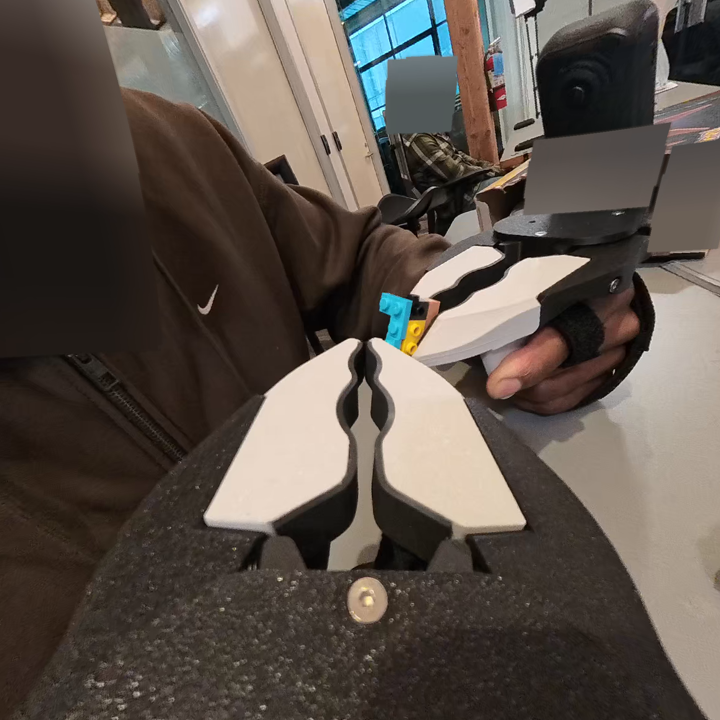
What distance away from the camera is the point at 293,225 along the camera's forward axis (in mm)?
357

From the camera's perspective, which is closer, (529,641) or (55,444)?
(529,641)

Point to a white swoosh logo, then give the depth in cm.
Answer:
(206, 309), 26.8 cm

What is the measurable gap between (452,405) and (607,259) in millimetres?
114

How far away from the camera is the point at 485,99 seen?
2.322 m

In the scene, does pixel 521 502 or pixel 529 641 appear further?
pixel 521 502

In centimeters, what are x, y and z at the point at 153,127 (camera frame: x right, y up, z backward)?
(-15.5, 17.6, -26.1)

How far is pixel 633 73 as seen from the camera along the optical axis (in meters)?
0.139

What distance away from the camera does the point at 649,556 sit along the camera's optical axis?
14.7 cm

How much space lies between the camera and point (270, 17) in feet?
8.523

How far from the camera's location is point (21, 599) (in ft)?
0.508

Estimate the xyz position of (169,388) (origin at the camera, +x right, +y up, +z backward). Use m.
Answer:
(-0.129, -0.019, -0.234)

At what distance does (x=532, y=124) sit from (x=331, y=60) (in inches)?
88.07

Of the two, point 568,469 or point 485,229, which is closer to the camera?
point 568,469

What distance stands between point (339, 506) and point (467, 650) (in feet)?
0.109

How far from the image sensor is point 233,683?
42 millimetres

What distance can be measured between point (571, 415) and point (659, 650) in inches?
7.81

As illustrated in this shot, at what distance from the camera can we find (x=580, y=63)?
0.147m
